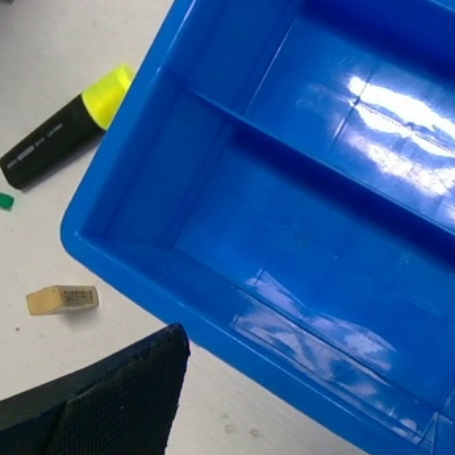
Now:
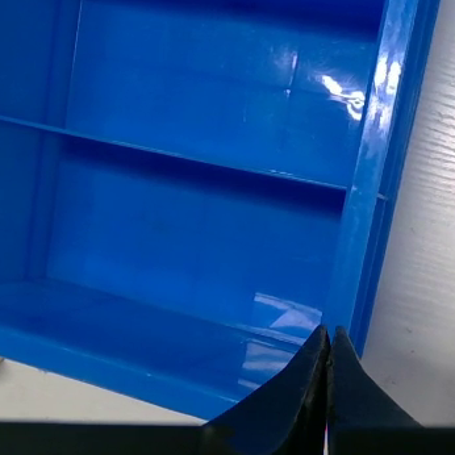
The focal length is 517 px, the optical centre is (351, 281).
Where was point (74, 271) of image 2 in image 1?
[195, 244]
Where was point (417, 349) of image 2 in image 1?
out of view
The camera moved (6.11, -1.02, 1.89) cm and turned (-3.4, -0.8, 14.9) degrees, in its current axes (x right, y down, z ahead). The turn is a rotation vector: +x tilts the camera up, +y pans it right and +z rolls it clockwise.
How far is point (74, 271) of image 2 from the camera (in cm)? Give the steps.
In image 1: (195, 244)
Lens distortion: small
With the camera's turn undone = (195, 244) rotated by (3.4, 0.8, -14.9) degrees = (194, 254)
Shift in x = 194 - 74 = 120 px
Pixels from centre = 194 - 351 = -157 px
Depth = (focal length * move right - pixels from centre * move ahead) / shift = (517 * 6.11 - (-157) * 1.89) / 120 = (3158.87 - (-296.73)) / 120 = 3455.6 / 120 = 28.8 cm
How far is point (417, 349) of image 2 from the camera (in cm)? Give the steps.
In image 1: out of view, so can't triangulate
Depth ~ 25.3 cm
